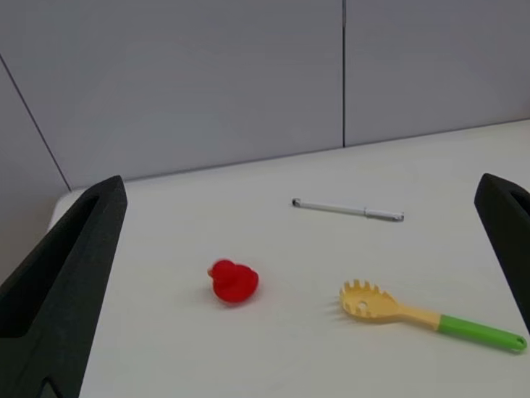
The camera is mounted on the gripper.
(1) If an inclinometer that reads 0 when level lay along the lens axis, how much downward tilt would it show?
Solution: 41°
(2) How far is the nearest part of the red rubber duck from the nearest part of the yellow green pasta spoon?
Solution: 8.8 cm
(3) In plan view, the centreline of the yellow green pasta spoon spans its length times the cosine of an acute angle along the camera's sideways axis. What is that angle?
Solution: 29°
